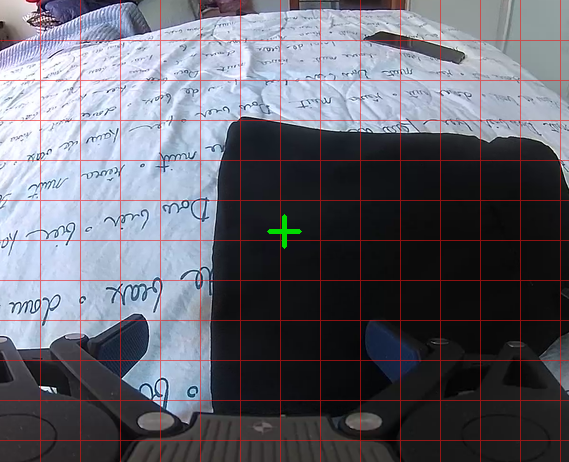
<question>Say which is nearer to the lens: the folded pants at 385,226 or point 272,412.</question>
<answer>Measured from the camera, the closer of the folded pants at 385,226 and point 272,412 is point 272,412.</answer>
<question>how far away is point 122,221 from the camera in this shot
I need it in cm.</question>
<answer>Point 122,221 appears at a camera distance of 22.9 centimetres.</answer>
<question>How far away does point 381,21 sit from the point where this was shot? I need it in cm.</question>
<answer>The estimated depth of point 381,21 from the camera is 57.9 centimetres.</answer>
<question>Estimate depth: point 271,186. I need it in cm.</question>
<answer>From where the picture was taken, point 271,186 is about 23.7 centimetres away.</answer>
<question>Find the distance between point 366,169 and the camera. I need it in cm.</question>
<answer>In this image, the depth of point 366,169 is roughly 24.0 centimetres.</answer>
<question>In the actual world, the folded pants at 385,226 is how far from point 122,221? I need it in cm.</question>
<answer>The distance separating the folded pants at 385,226 and point 122,221 is roughly 17.6 centimetres.</answer>
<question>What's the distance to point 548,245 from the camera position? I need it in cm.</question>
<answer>Point 548,245 appears at a camera distance of 17.9 centimetres.</answer>
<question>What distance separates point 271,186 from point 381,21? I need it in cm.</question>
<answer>The vector from point 271,186 to point 381,21 has a length of 54.6 centimetres.</answer>
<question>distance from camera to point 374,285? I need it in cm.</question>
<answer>The distance from the camera to point 374,285 is 18.1 centimetres.</answer>
